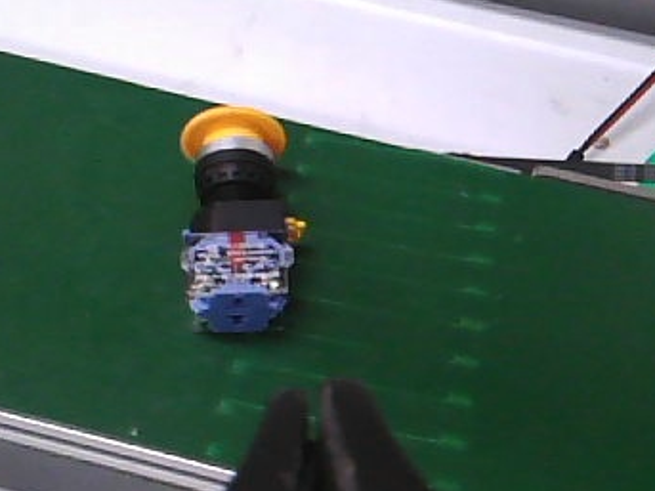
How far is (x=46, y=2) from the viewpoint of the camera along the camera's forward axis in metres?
0.494

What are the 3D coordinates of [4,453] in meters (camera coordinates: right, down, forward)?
(-0.106, 0.068, 0.311)

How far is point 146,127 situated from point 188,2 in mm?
166

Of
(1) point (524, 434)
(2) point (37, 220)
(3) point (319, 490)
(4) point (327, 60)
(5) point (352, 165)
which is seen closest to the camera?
(3) point (319, 490)

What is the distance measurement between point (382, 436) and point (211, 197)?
23.2 cm

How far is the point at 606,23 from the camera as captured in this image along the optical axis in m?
0.530

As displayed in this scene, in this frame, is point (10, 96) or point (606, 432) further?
point (10, 96)

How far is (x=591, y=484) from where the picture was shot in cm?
29.9

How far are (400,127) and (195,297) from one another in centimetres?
20.3

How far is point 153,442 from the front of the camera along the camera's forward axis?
0.292m

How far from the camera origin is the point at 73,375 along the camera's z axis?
11.88 inches

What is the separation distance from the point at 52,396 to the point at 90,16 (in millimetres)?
260

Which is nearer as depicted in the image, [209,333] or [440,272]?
[209,333]

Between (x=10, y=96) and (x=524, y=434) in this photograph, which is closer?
(x=524, y=434)

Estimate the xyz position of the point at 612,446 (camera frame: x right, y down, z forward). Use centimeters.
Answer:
(9.1, 6.4, 30.7)

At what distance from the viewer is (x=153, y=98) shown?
1.221ft

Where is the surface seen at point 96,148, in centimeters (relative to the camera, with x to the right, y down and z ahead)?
(-8.8, -3.7, 35.5)

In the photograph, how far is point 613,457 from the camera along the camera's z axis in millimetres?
305

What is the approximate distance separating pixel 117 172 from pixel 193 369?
0.087 m

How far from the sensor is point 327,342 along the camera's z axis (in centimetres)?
31.8

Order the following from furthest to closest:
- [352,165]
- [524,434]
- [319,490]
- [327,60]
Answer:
[327,60], [352,165], [524,434], [319,490]

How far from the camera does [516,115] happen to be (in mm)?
480

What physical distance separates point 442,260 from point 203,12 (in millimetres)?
233
